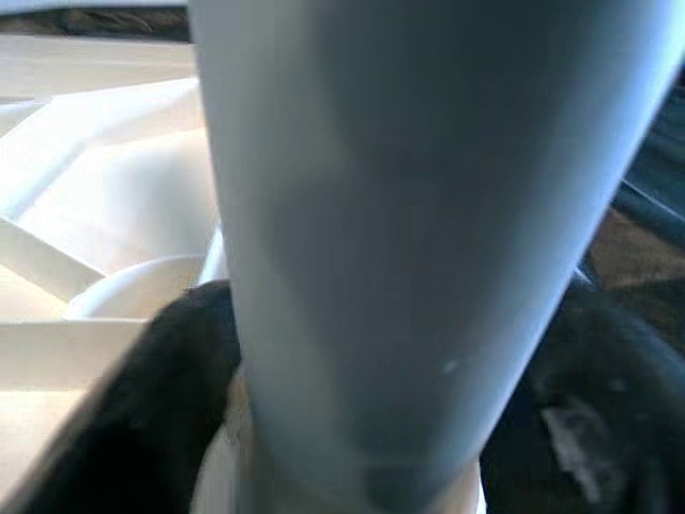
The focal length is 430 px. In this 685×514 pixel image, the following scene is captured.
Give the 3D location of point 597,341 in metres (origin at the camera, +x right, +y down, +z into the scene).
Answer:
(0.038, 0.013, 0.064)

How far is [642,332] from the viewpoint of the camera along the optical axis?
6.3 cm

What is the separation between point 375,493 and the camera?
6.2 cm

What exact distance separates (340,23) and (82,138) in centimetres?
26.8

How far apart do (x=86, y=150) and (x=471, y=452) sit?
0.258 meters

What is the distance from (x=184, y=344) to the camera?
6.6 cm

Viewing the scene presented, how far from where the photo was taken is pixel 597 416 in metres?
0.064

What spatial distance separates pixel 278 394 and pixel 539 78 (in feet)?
0.163

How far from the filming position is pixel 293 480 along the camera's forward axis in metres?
0.066

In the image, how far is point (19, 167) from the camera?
0.704 feet

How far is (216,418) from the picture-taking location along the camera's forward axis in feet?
0.222

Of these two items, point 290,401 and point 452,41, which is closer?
point 452,41

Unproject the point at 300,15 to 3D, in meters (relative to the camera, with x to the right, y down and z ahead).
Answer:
(-0.004, -0.022, 0.040)

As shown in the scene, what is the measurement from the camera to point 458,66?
38 mm

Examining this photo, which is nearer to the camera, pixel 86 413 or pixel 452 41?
pixel 452 41

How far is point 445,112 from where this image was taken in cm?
4.0

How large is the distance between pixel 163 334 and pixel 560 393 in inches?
2.44

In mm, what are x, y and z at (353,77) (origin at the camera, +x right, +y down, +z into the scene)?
(1, -16, 41)
